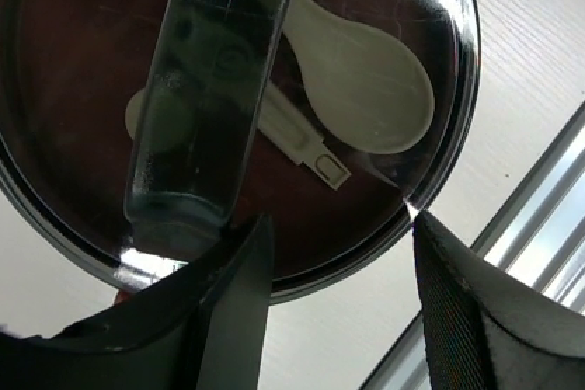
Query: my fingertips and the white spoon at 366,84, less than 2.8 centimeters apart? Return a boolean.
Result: false
